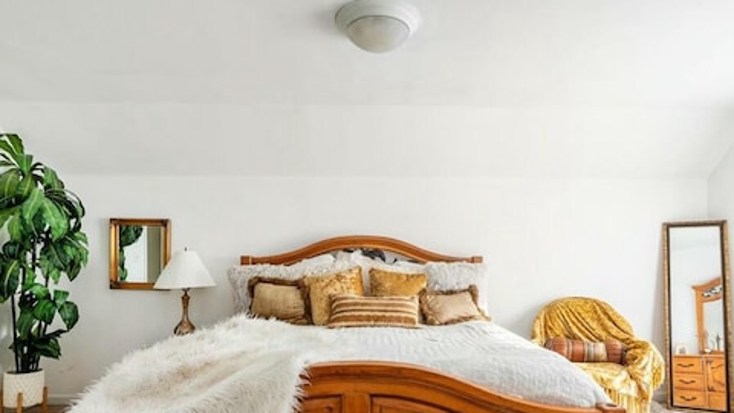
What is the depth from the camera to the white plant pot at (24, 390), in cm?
338.5
